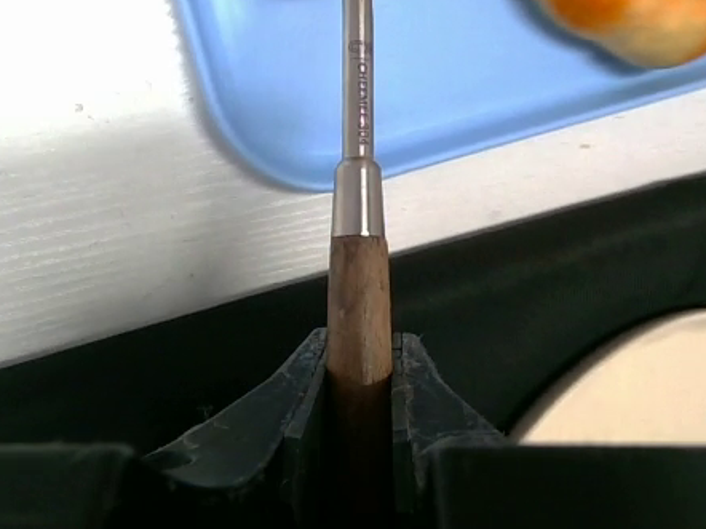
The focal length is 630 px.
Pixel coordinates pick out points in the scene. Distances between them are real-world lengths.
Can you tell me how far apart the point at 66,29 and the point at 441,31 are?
0.10m

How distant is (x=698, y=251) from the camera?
235 mm

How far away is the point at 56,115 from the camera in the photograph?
0.541ft

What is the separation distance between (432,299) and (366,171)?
0.09 m

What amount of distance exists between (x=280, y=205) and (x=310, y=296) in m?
0.03

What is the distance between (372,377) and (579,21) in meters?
0.14

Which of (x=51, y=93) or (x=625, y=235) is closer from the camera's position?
(x=51, y=93)

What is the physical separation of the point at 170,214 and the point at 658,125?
0.584 feet

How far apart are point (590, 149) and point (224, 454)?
0.617 ft

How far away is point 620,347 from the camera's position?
22.7 cm

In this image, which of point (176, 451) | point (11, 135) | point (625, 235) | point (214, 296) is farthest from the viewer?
point (625, 235)

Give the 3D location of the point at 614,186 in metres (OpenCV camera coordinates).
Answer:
(0.098, -0.029, 0.231)

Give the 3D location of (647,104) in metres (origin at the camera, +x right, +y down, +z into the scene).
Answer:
(0.107, -0.058, 0.221)

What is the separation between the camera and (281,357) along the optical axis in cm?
18.7

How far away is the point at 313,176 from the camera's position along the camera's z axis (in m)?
0.19

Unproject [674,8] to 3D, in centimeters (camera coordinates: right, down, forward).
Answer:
(9.3, -7.4, 17.7)

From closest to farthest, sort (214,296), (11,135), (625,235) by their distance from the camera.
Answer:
(11,135), (214,296), (625,235)

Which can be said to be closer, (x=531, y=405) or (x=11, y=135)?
(x=11, y=135)

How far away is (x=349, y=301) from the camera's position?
11.1 centimetres

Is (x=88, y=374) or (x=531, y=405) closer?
(x=88, y=374)

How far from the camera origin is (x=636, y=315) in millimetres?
233

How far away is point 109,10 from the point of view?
0.16 metres

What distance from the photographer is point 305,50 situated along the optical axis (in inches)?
7.04
